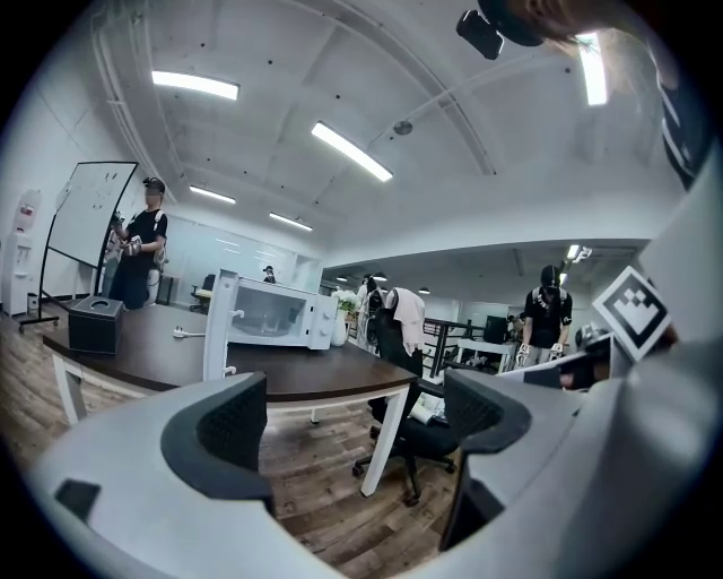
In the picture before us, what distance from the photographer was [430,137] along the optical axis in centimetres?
198.6

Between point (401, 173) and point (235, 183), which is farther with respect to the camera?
point (235, 183)

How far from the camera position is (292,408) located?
36.6 centimetres

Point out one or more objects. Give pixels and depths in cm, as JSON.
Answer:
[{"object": "microwave", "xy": [264, 316], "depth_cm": 62.1}]

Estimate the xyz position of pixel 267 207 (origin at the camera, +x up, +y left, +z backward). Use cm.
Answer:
(257.1, 293.8, -466.3)

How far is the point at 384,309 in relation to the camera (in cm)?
102.5

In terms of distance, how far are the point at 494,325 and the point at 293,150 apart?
5284mm

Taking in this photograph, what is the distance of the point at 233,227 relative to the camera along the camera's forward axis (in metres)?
4.122

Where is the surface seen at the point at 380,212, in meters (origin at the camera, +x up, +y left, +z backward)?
(1.983, -0.494, -4.131)

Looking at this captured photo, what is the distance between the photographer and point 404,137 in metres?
2.129

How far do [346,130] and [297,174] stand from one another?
6.420 feet

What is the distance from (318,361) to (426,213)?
3.365 m

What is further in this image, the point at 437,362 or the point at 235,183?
the point at 235,183

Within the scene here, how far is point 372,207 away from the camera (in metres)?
4.399

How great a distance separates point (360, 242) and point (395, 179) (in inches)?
74.95

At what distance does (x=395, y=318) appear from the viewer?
101.8 cm

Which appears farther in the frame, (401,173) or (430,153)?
(401,173)

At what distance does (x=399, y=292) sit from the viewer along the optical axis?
1.080m
